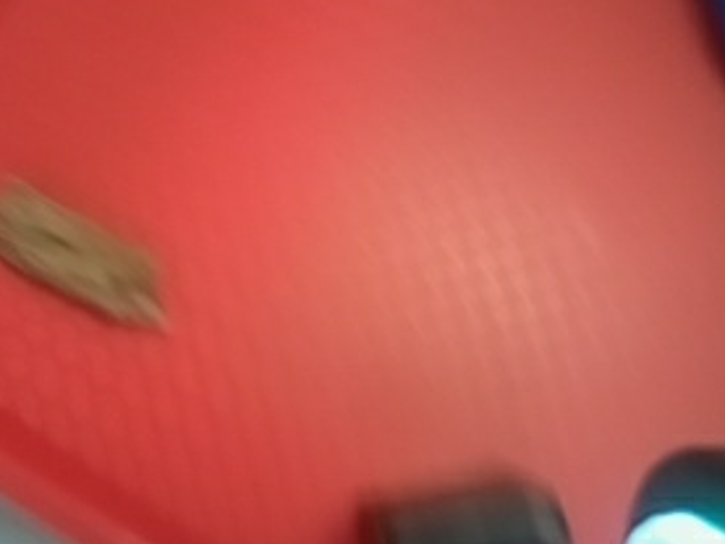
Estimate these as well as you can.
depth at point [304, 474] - 24.2 centimetres
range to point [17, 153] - 25.6 centimetres
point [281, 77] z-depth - 26.1 centimetres
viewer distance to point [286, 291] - 25.1 centimetres
